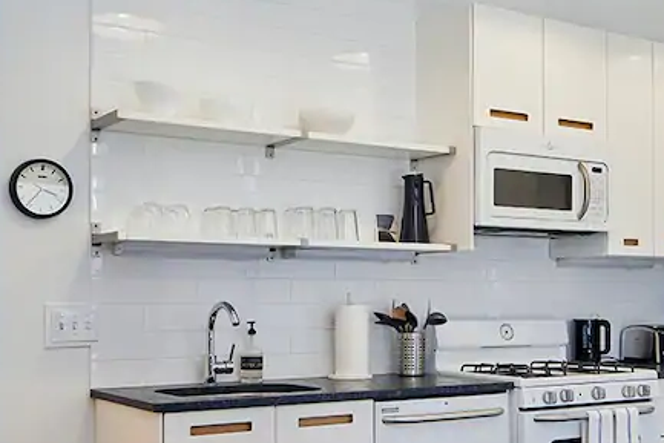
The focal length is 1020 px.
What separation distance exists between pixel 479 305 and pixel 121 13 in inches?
76.7

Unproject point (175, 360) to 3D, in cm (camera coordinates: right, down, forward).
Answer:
(-58, 52, 383)

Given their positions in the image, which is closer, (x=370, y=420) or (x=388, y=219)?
(x=370, y=420)

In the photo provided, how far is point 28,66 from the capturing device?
3649 millimetres

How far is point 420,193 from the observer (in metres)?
4.26

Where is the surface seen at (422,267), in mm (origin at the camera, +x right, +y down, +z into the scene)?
(394, 200, 4394)

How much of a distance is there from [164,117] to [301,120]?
1.96 ft

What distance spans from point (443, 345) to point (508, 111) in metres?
1.04

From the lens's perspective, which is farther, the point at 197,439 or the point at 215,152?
the point at 215,152

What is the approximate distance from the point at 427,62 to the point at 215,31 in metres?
0.95

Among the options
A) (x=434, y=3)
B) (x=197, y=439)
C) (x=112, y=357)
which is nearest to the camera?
(x=197, y=439)

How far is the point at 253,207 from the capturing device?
158 inches

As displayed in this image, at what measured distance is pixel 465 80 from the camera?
4204 millimetres

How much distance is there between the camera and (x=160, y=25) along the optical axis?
12.8 ft

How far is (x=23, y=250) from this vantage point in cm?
360

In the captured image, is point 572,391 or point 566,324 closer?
point 572,391

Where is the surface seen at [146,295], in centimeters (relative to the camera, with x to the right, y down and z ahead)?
(-68, 27, 380)

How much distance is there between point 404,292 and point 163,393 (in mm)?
1241

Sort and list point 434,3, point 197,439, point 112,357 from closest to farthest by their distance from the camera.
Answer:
point 197,439 < point 112,357 < point 434,3

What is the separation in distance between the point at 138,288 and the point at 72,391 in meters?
0.43

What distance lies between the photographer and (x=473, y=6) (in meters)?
4.23

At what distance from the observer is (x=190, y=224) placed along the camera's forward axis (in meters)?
3.84

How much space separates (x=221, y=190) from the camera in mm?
3974
